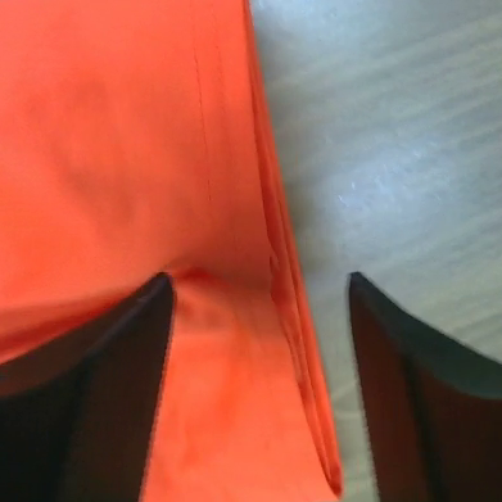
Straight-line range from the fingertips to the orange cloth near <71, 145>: 3.1 in.
